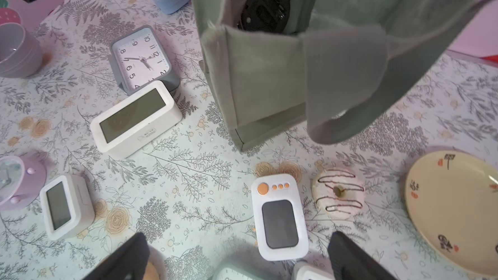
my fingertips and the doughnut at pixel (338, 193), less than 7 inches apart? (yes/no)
no
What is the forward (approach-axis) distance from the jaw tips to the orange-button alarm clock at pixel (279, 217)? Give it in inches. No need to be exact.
about 5 inches
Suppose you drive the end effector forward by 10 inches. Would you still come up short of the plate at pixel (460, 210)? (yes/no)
no
